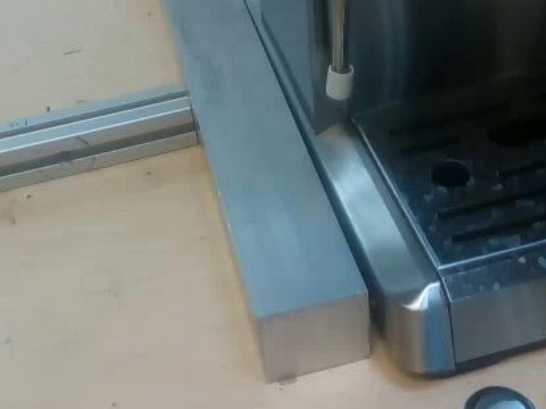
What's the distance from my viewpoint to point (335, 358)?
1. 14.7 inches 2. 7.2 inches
1. 14.7 inches
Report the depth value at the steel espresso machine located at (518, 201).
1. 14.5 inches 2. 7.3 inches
1. 14.5 inches
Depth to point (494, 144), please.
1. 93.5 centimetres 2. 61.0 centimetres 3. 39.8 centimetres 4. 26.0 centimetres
3. 39.8 centimetres
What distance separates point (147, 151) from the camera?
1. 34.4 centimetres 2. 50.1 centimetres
2. 50.1 centimetres
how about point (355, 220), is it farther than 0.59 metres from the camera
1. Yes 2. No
2. No
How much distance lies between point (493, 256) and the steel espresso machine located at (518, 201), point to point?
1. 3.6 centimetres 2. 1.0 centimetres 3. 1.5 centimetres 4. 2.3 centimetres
1. 3.6 centimetres
